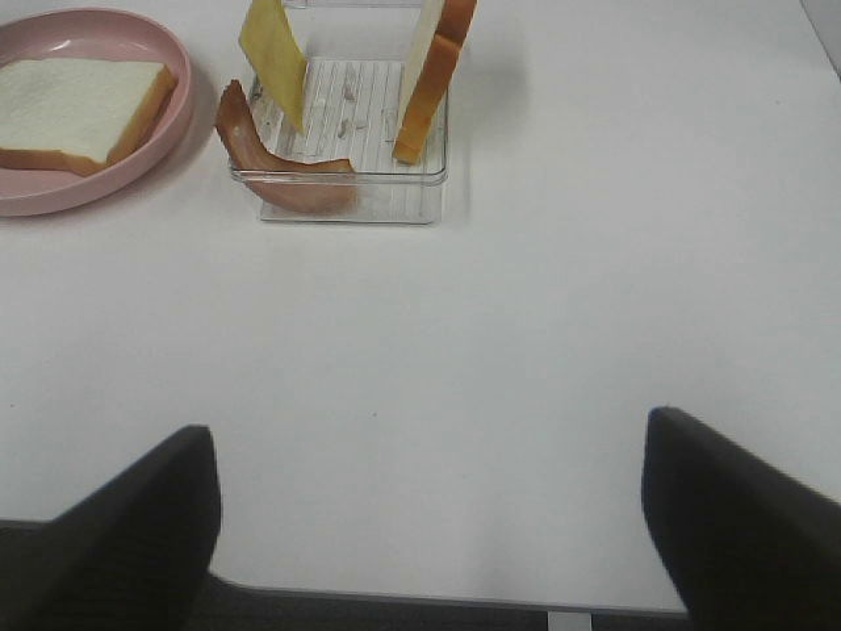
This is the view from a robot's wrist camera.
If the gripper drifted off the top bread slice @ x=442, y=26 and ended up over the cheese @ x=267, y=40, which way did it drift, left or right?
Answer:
left
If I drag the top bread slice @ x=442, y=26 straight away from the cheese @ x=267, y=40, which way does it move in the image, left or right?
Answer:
right
